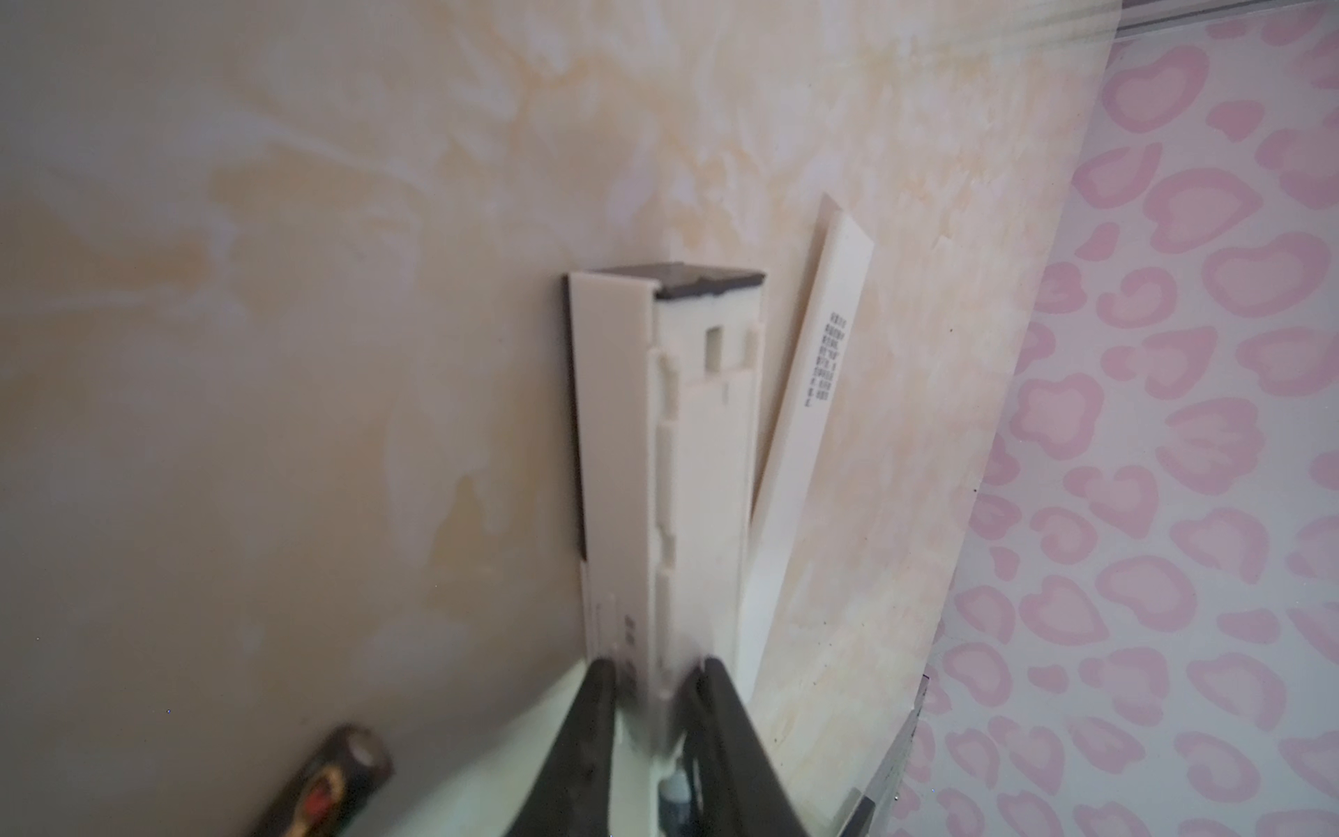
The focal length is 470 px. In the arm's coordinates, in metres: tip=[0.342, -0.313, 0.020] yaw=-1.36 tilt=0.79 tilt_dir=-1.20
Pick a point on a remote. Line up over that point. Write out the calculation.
Remote: at (696, 464)
Going straight down, the gripper lands at: (647, 688)
Gap right in the picture ≈ 0.003 m
Gap up in the picture ≈ 0.047 m
Picture right, in the arm's axes = (cos(yaw), sin(yaw)) = (cos(-1.36), sin(-1.36)) = (0.209, -0.978)
Picture up, in the arm's axes = (-sin(yaw), cos(yaw)) = (0.978, 0.209)
Move = gap right × picture right + gap up × picture up = 0.003 × (0.209, -0.978) + 0.047 × (0.978, 0.209) = (0.047, 0.007) m
Goal = tip + move = (0.342, -0.313) + (0.047, 0.007) = (0.389, -0.306) m
Length of the move = √(0.047² + 0.007²) = 0.048 m
Lined up to begin with (within 0.02 m)? 0.048 ≥ 0.02, so no
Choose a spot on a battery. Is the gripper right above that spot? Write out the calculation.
Battery: at (326, 778)
Going straight down, the gripper lands at: (647, 688)
Gap right in the picture ≈ -0.049 m
Gap up in the picture ≈ 0.018 m (as if seen from straight overhead; perspective puts the point's pixel below the landing spot)
Picture right, in the arm's axes = (cos(yaw), sin(yaw)) = (cos(-1.36), sin(-1.36)) = (0.209, -0.978)
Picture up, in the arm's axes = (-sin(yaw), cos(yaw)) = (0.978, 0.209)
Move = gap right × picture right + gap up × picture up = -0.049 × (0.209, -0.978) + 0.018 × (0.978, 0.209) = (0.007, 0.052) m
Goal = tip + move = (0.342, -0.313) + (0.007, 0.052) = (0.349, -0.261) m
Length of the move = √(0.007² + 0.052²) = 0.052 m
Lined up (within 0.02 m)? 0.052 ≥ 0.02, so no
